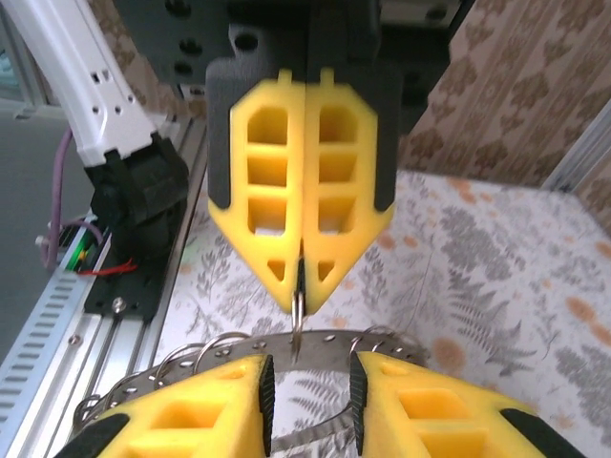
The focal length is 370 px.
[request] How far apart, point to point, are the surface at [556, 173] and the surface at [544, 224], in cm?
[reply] 21 cm
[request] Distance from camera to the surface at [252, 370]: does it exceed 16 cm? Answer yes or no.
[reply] no
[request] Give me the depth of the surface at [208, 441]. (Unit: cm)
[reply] 6 cm
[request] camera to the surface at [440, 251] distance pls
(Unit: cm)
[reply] 55 cm
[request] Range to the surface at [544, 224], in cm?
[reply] 65 cm
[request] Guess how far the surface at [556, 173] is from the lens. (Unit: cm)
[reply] 79 cm
